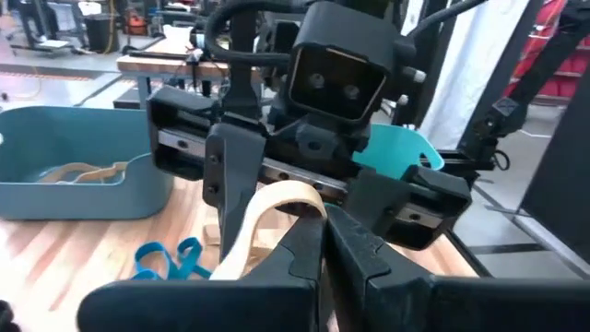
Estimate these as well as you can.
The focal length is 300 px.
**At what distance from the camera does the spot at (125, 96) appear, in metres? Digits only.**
2.06

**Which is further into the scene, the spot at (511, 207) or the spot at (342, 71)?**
spot at (511, 207)

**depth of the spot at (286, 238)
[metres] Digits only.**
0.08

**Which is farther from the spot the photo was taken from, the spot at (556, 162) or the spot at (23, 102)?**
spot at (23, 102)

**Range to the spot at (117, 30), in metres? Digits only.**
4.79

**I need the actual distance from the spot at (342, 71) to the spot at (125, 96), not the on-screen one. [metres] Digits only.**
2.31

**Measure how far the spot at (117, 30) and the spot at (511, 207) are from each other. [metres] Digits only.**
5.79

